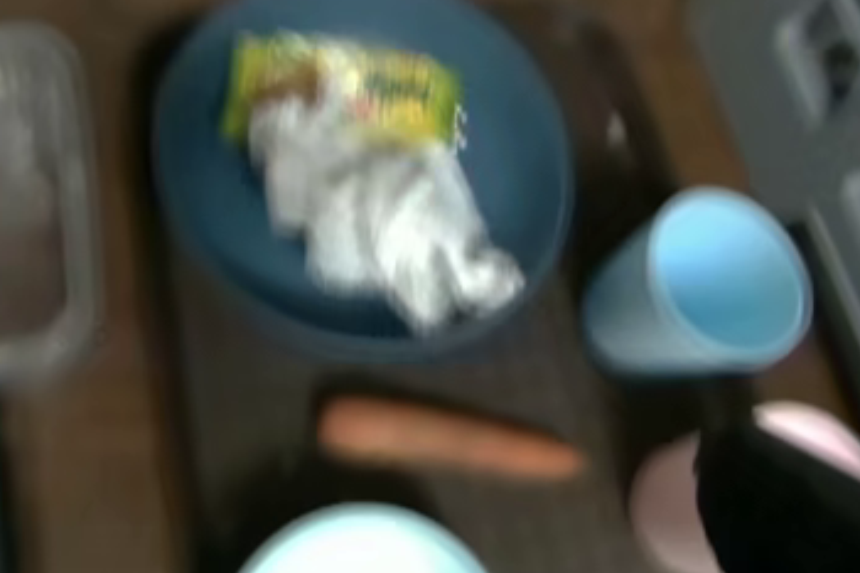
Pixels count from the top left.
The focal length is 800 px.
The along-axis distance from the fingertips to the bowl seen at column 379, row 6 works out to 0.356m.
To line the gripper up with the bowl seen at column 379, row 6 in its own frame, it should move 0.030m to the right and 0.033m down.
